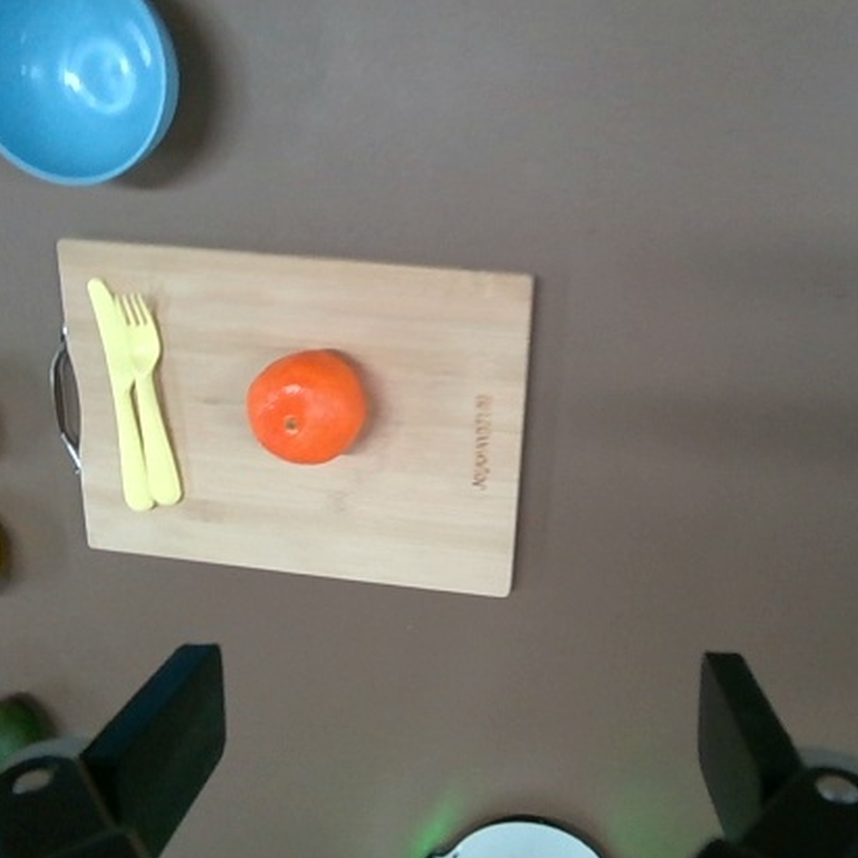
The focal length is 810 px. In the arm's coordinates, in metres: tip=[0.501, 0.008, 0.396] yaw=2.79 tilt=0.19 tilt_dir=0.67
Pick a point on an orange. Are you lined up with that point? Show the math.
Orange: pixel (305, 401)
Going straight down, the gripper lands at: (558, 333)
Offset right in the image ~ -0.157 m
Offset up in the image ~ -0.031 m
Image right, in the arm's axes = (cos(yaw), sin(yaw)) = (cos(2.79), sin(2.79)) = (-0.939, 0.344)
Image up, in the arm's axes = (-sin(yaw), cos(yaw)) = (-0.344, -0.939)
Move = offset right * image right + offset up * image up = -0.157 * (-0.939, 0.344) + (-0.031) * (-0.344, -0.939) = (0.158, -0.025) m
Target = tip + move = (0.501, 0.008) + (0.158, -0.025) = (0.659, -0.017) m
Distance to move = sqrt(0.158**2 + (-0.025)**2) = 0.160 m
Lined up (within 0.02 m)? 0.160 >= 0.02, so no
